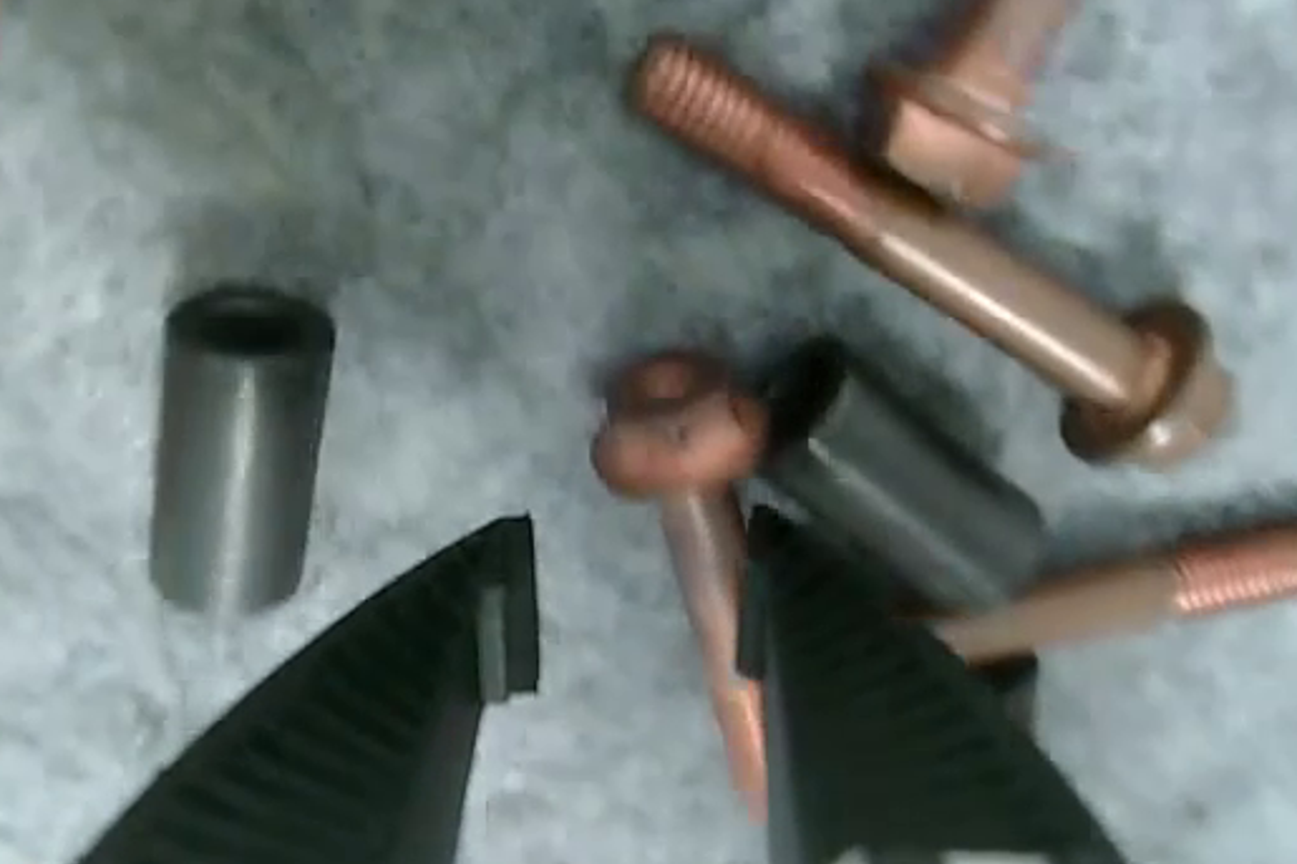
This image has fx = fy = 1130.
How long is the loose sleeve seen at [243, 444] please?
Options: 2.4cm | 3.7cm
3.7cm
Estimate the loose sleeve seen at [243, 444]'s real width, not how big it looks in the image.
1.7cm
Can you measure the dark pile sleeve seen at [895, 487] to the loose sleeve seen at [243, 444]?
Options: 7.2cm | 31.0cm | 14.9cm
7.2cm
